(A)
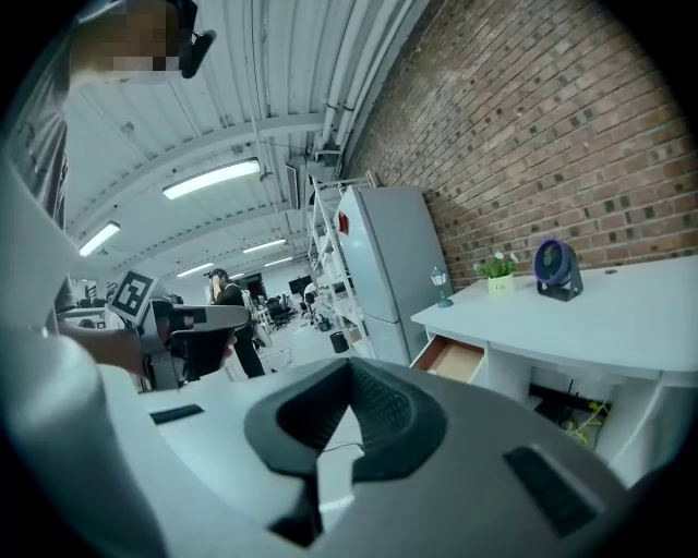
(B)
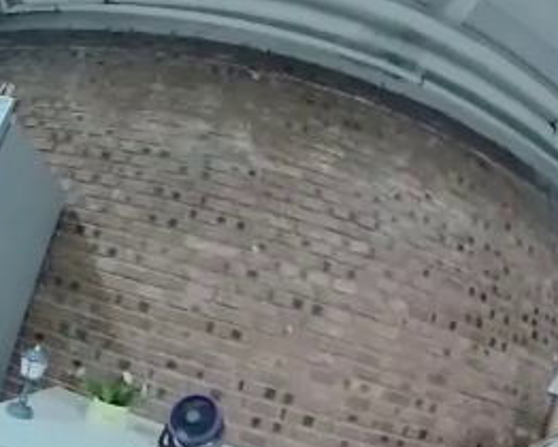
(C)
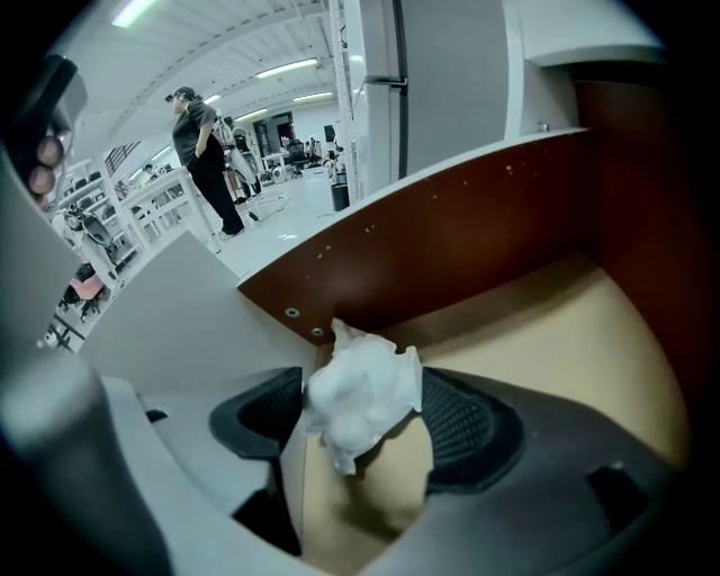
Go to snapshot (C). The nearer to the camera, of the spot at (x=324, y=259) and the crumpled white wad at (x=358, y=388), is the crumpled white wad at (x=358, y=388).
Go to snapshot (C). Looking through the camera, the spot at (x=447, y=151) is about 8.5in away.
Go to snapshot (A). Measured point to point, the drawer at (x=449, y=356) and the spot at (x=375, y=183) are 64.7in apart.
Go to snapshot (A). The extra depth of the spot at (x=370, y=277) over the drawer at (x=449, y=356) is 14.0in.
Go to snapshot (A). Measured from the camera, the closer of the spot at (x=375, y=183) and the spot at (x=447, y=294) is the spot at (x=447, y=294).
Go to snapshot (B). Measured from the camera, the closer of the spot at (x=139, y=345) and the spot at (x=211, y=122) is the spot at (x=139, y=345).
